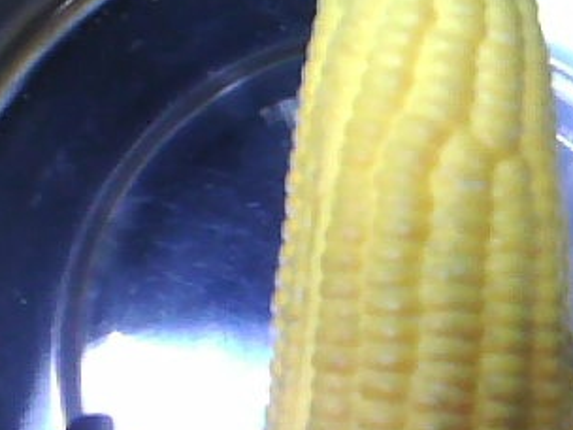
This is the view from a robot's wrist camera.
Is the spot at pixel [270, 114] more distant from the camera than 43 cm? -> No.
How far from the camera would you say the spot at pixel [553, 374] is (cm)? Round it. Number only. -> 11
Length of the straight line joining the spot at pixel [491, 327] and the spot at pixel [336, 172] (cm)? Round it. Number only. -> 3
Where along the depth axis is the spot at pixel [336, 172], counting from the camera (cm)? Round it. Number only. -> 11
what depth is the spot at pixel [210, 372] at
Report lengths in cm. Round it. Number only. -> 19
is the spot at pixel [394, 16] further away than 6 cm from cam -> Yes.
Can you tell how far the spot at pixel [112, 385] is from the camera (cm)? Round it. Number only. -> 19
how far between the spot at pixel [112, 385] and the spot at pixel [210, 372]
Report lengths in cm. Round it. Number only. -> 2
